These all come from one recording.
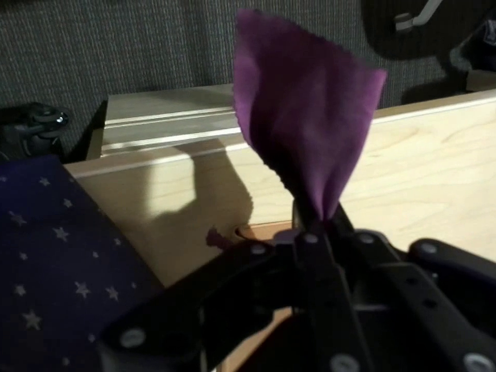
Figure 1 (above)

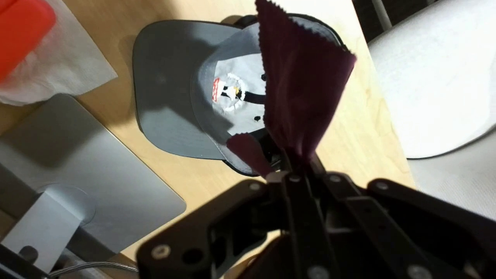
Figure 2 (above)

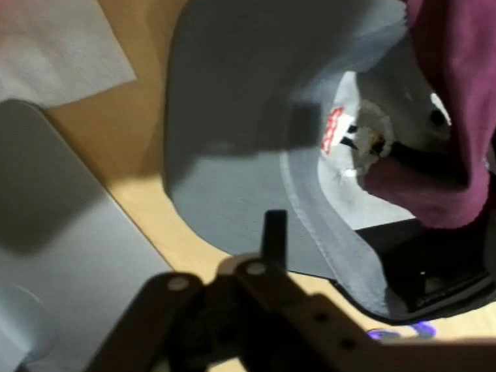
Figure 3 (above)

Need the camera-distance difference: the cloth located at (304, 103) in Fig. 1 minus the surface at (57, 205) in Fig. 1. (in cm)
-5.5cm.

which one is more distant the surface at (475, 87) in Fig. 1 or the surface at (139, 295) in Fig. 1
The surface at (475, 87) in Fig. 1 lies farther out.

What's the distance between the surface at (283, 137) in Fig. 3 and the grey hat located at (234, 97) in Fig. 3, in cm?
My estimate is 3.8cm.

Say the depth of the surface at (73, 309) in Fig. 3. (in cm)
Approximately 37.1cm.

